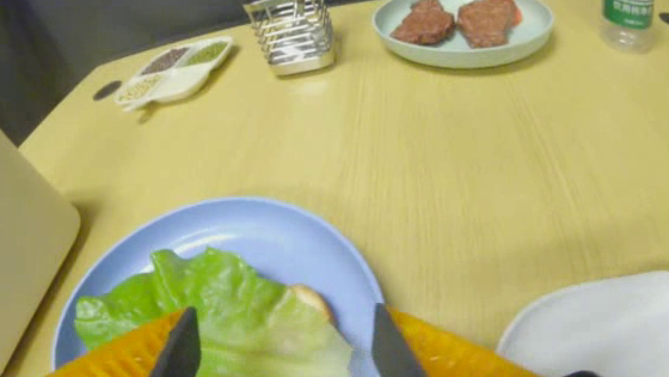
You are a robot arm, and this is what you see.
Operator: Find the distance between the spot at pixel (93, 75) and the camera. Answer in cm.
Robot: It's about 71.3 centimeters away.
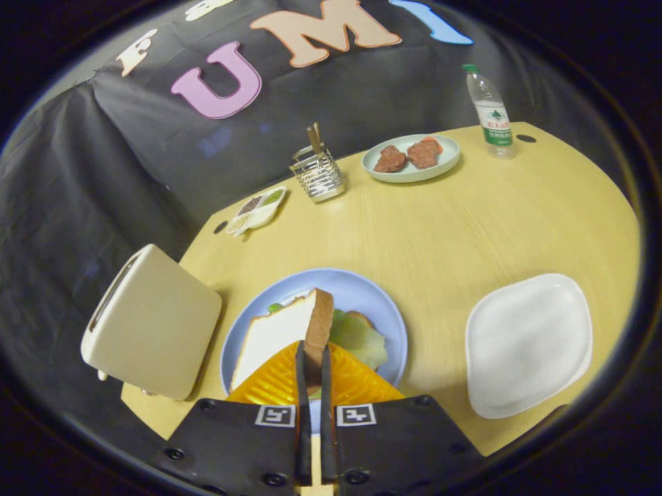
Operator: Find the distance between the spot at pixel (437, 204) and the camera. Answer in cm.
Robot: It's about 31.8 centimeters away.
